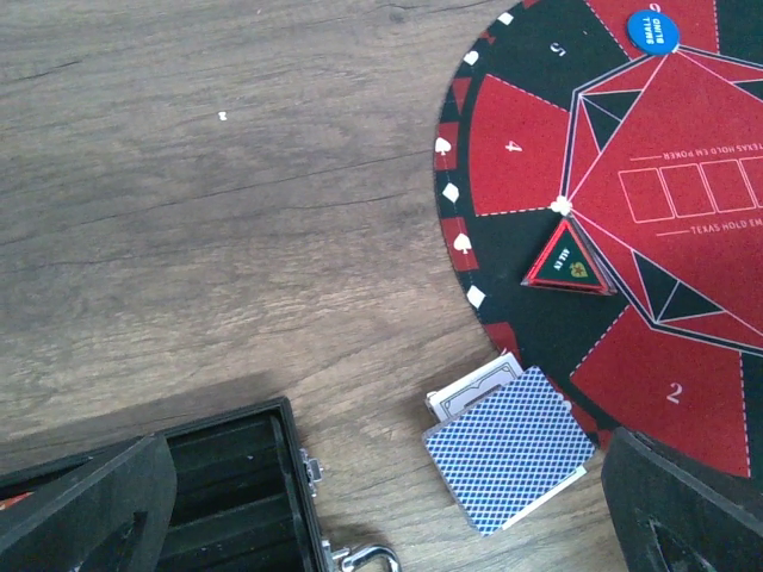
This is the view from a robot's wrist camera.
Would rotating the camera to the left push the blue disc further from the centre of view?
yes
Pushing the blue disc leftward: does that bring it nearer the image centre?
yes
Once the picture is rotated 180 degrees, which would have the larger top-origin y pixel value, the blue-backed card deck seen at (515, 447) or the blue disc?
the blue disc
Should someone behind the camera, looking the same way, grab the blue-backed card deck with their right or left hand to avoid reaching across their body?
right
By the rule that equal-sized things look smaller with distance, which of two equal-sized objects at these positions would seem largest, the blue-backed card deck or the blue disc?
the blue-backed card deck
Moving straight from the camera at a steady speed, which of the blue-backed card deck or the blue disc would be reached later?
the blue disc
